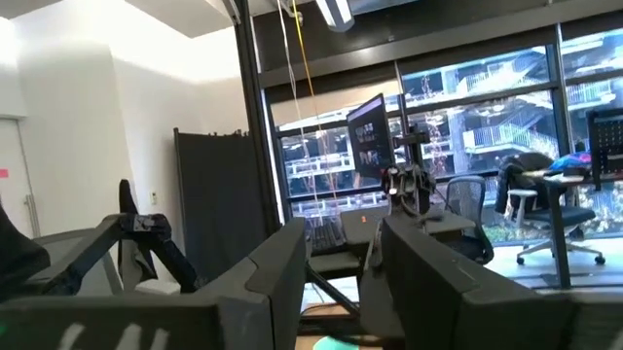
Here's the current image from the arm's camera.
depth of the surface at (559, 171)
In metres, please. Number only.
2.28
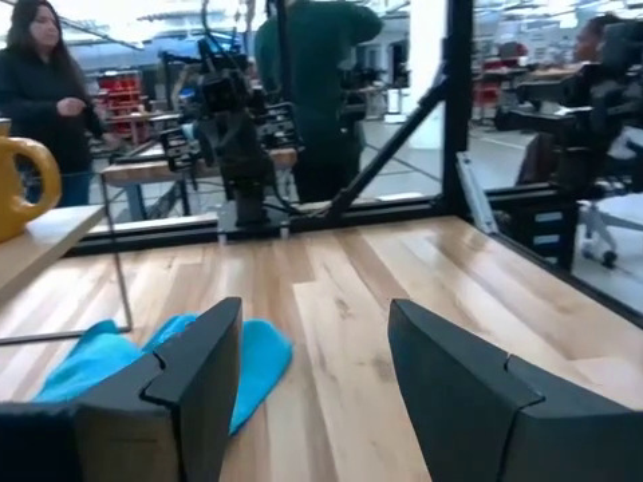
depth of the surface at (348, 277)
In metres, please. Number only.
0.58
